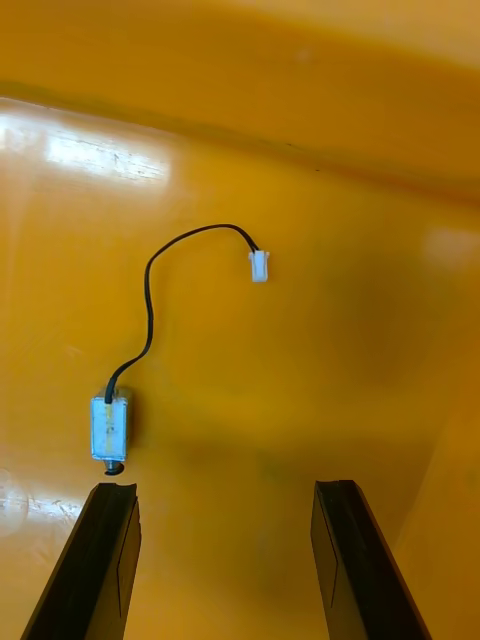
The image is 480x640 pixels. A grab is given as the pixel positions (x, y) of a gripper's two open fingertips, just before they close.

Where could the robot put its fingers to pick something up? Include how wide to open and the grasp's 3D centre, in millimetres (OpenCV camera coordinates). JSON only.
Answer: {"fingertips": [[63, 430], [165, 433]], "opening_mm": 34, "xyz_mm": [-39, 41, 131]}

